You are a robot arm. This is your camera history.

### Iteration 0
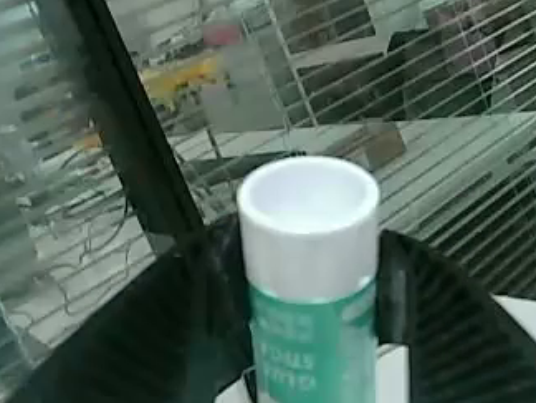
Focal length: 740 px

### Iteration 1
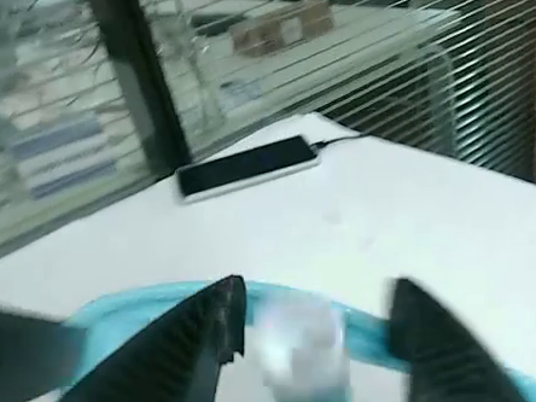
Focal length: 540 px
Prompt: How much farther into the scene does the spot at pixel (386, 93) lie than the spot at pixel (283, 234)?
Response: ~16.4 in

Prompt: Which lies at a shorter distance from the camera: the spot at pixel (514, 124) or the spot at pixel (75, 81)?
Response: the spot at pixel (75, 81)

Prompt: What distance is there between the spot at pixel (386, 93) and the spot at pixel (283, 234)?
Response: ~19.7 in

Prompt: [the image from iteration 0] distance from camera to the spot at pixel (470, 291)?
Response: ~4.2 in

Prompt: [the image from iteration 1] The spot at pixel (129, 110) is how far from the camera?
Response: ~26.8 in

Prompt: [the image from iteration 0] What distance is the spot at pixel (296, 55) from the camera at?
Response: ~33.6 in

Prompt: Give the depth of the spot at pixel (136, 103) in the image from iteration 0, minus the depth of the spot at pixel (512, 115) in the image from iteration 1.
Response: -13.6 in

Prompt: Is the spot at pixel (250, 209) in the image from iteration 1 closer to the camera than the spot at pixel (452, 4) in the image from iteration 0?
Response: yep

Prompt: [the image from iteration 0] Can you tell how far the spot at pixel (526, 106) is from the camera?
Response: ~40.8 in

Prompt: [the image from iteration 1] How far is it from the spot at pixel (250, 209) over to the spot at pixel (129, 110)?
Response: ~9.7 in

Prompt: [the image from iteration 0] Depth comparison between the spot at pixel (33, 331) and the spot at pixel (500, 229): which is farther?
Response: the spot at pixel (500, 229)

